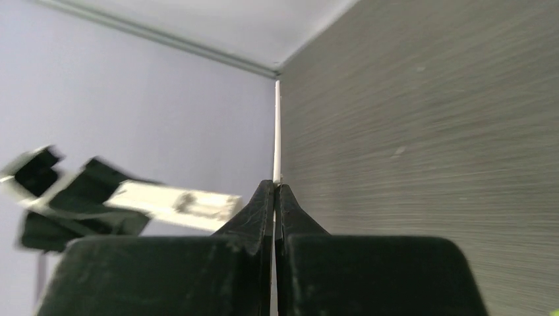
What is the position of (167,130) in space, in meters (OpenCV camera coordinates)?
(-0.306, -0.077, 0.768)

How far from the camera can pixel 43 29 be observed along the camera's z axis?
2.191ft

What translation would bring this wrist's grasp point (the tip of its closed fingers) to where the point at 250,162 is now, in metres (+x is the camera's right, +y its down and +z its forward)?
(-0.091, -0.005, 0.720)

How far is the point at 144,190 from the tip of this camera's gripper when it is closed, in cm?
20.4

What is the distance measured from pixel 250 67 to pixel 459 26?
25.10 inches

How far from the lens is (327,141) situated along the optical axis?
1.849 ft

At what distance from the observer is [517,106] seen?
288 mm

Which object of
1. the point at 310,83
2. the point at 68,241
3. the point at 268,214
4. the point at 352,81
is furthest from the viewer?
the point at 310,83

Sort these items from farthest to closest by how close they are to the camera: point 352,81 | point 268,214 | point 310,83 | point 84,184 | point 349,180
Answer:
1. point 310,83
2. point 352,81
3. point 349,180
4. point 84,184
5. point 268,214

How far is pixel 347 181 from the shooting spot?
496 mm

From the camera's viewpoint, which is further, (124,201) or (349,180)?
(349,180)

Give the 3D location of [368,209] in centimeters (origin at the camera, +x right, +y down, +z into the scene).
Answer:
(13.5, 7.9, 44.3)

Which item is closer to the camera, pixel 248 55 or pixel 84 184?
pixel 84 184

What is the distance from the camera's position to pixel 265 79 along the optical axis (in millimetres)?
939

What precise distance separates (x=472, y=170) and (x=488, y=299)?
0.434ft

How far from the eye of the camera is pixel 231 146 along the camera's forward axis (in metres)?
0.849

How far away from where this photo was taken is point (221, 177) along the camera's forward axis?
81.9 centimetres

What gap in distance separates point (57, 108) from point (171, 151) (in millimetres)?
269

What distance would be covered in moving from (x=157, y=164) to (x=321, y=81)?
0.465 m

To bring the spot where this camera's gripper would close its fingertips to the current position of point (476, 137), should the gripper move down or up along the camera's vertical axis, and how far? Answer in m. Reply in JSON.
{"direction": "up", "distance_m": 0.041}

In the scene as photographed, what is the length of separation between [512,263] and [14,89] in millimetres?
923

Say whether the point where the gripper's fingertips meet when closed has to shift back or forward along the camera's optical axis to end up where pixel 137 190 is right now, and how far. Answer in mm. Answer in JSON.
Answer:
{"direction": "forward", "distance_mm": 149}

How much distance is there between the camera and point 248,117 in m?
0.891

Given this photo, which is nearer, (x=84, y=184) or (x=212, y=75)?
(x=84, y=184)

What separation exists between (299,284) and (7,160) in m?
0.816

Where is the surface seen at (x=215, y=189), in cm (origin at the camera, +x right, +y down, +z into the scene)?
(-18.5, 8.5, 80.7)

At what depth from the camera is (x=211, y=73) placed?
0.852m
